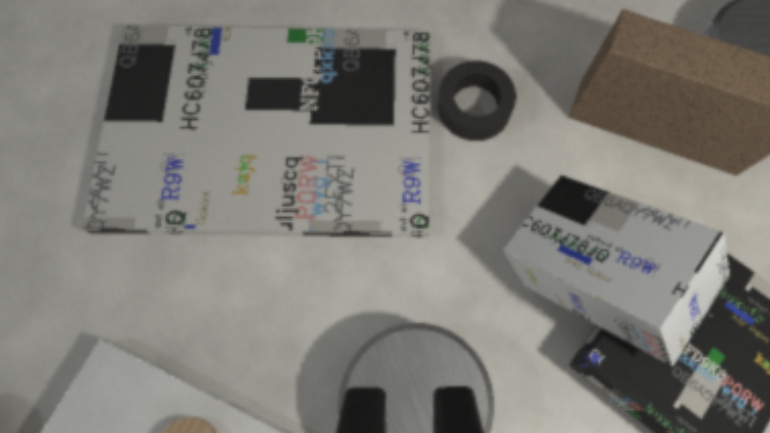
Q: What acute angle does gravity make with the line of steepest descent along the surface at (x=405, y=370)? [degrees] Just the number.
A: 90
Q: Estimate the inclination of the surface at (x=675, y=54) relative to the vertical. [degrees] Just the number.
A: 90
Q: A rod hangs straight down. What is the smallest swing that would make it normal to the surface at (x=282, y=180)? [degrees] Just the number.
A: 0
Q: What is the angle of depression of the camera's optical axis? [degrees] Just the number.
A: 74
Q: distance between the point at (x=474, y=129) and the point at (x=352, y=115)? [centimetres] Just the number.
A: 8
